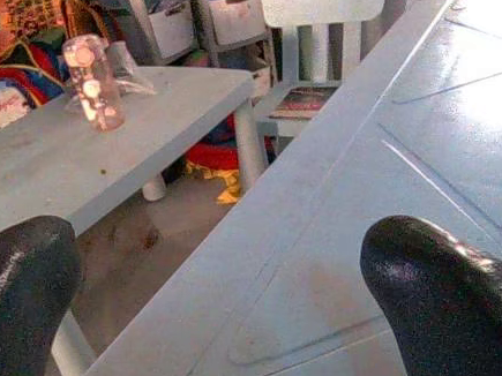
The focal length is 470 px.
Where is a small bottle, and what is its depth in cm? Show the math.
Pixel: (91, 72)
Endpoints: (81, 36), (107, 129)
Size in the image = √((107 - 81)² + (129 - 36)²) = 97 px
Actual size ≈ 18.5 cm
Distance from the camera = focal length · actual size / size in the image = 470 · 18.5 / 97 = 89.6 cm
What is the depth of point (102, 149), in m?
0.91
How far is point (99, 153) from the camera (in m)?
0.90
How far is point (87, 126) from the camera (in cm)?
100.9
